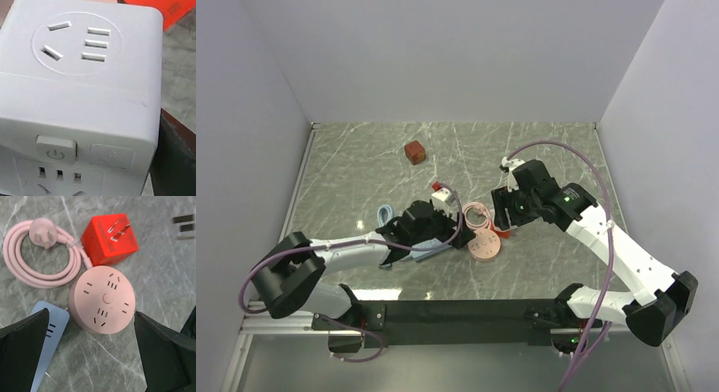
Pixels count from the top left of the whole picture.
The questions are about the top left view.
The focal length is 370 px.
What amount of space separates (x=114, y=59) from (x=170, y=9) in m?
0.143

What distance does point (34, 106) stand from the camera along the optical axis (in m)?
0.108

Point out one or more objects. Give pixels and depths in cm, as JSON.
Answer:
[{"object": "white cube", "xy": [70, 98], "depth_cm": 11.0}]

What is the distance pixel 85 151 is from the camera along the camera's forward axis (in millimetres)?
113

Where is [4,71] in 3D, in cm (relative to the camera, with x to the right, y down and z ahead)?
(-3.0, -0.8, 11.5)

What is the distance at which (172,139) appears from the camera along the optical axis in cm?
10.7

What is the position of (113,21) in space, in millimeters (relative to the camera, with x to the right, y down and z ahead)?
(6, -27, 130)

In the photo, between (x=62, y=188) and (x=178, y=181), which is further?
(x=62, y=188)

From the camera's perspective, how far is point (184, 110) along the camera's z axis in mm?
336

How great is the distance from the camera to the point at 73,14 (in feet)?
0.432

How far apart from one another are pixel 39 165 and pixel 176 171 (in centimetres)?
4.6

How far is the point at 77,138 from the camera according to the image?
0.108 m

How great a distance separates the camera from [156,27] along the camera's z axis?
0.130m

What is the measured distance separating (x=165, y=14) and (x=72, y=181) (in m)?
0.158

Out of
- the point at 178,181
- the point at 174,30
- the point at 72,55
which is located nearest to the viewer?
the point at 178,181

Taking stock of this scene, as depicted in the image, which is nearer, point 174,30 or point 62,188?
point 62,188

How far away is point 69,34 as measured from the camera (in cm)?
12.6

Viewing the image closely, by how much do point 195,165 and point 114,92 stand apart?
3.5 centimetres
